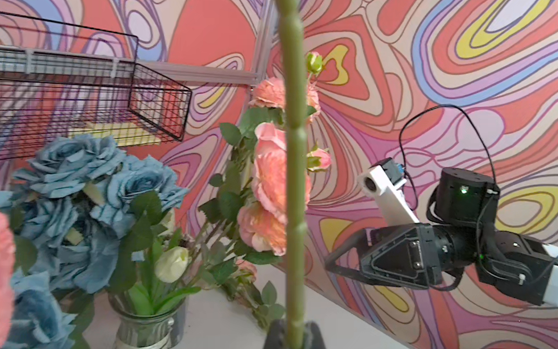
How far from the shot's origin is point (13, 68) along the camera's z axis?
0.50 metres

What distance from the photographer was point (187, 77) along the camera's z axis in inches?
30.49

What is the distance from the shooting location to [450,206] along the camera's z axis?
461mm

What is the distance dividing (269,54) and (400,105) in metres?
0.39

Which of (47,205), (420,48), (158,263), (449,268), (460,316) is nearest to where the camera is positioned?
(47,205)

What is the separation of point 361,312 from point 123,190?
0.78 meters

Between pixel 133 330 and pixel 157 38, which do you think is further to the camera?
pixel 157 38

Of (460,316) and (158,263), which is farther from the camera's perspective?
(460,316)

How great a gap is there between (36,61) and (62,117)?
110mm

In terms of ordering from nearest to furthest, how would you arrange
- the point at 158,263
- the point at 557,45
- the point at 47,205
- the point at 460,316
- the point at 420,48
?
1. the point at 47,205
2. the point at 158,263
3. the point at 557,45
4. the point at 420,48
5. the point at 460,316

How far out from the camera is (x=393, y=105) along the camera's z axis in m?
0.81

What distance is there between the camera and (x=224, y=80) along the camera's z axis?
86.9cm

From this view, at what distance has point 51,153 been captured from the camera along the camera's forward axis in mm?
356

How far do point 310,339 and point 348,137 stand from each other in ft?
2.73

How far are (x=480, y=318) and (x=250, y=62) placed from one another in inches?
32.19

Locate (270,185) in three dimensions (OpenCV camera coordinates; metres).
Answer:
(-0.008, 0.009, 0.368)

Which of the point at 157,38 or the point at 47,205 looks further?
the point at 157,38

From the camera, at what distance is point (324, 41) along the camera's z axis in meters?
0.88

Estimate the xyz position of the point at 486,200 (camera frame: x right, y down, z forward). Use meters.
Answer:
(0.266, 0.029, 0.447)

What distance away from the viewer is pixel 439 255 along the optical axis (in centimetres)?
42.9

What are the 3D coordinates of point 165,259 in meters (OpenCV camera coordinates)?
(-0.130, 0.089, 0.418)

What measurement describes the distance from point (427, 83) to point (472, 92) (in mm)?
94

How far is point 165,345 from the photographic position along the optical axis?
1.670 feet
